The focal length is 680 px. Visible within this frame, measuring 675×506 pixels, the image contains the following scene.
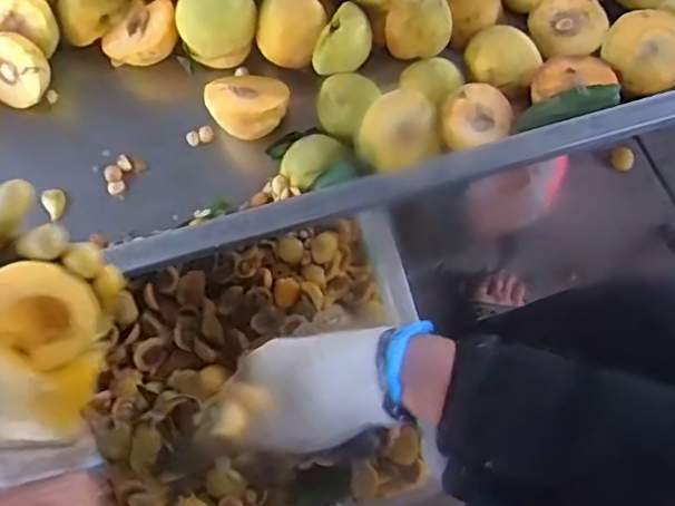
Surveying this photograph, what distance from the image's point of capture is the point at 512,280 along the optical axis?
0.93 m

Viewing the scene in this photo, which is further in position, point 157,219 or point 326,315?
point 326,315

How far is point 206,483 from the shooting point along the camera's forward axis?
2.229 ft

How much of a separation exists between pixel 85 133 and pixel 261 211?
0.20m

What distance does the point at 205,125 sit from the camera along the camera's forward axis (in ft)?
1.88

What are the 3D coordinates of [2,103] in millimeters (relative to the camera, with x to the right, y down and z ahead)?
(-292, -131, 589)

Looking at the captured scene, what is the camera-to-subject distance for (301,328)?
739 millimetres

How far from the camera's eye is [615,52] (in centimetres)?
56.0

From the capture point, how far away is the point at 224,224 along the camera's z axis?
0.49m

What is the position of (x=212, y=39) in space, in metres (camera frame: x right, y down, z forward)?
(-0.103, -0.176, 0.557)

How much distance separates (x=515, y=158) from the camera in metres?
0.51

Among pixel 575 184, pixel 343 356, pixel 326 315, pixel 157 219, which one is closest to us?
pixel 343 356

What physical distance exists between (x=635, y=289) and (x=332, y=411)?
29.94 inches

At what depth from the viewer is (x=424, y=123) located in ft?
1.69

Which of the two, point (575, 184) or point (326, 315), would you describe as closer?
point (326, 315)

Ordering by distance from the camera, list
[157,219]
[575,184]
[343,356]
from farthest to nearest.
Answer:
[575,184], [157,219], [343,356]

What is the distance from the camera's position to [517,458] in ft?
1.33

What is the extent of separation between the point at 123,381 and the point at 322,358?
41.8 centimetres

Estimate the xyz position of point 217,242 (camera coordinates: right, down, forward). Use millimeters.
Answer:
(-86, -8, 487)

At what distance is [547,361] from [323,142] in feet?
0.83

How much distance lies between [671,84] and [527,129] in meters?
0.13

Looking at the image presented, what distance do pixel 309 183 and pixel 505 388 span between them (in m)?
0.22

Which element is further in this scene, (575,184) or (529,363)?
(575,184)
